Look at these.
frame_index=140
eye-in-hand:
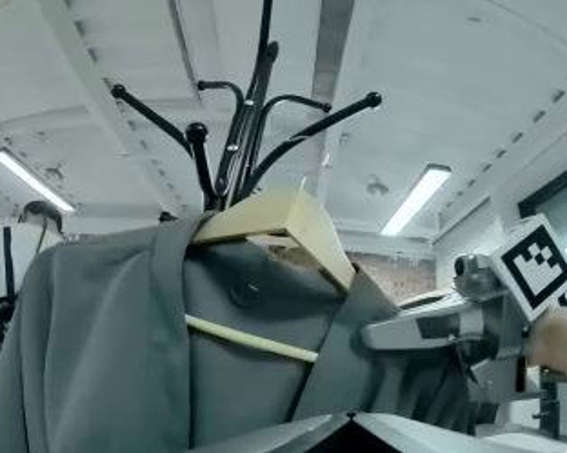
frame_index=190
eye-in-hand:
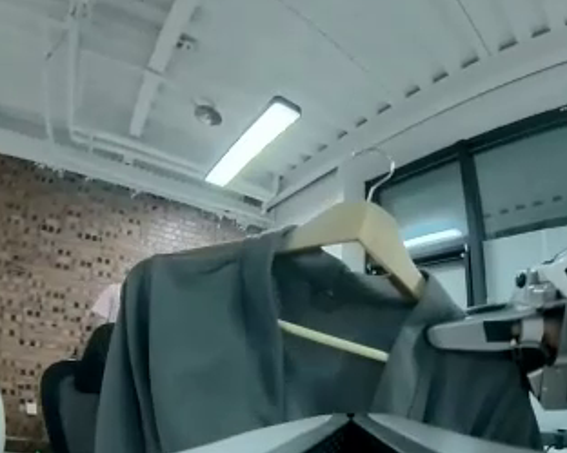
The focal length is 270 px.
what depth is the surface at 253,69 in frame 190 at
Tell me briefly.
Estimated at 1.93m.
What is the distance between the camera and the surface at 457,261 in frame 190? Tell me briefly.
Roughly 1.60m.
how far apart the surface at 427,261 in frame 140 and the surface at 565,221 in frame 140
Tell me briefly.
Best guess: 1.83m.
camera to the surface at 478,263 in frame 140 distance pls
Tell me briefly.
0.21m from the camera.
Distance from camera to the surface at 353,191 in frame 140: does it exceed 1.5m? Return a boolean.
true
